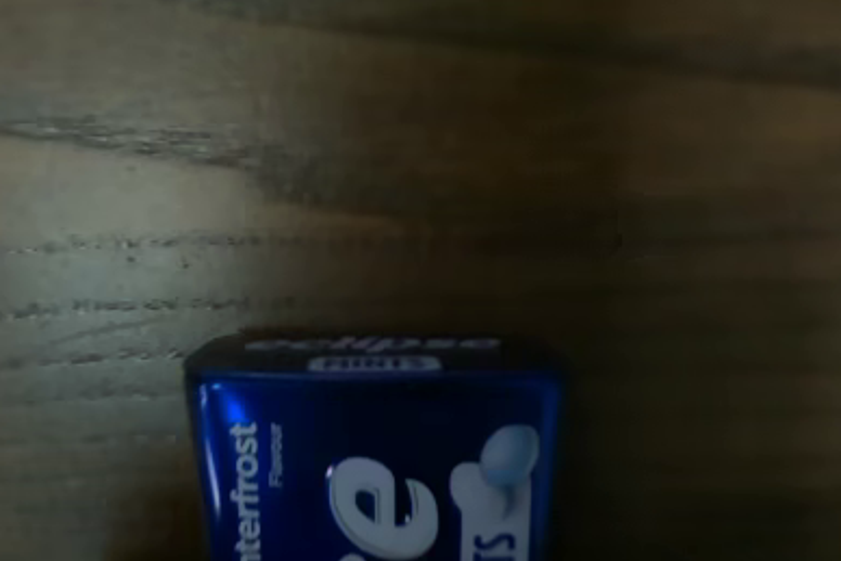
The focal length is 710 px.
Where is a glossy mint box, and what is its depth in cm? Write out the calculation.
Pixel: (376, 438)
Opposite edges: (213, 550), (540, 550)
Size in pixels = 540 - 213 = 327 px
Real size ≈ 3.3 cm
Depth = focal length · real size / size in pixels = 710 · 3.3 / 327 = 7.2 cm
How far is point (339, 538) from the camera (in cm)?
7.0
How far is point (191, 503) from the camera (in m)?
0.094
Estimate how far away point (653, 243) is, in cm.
8.7
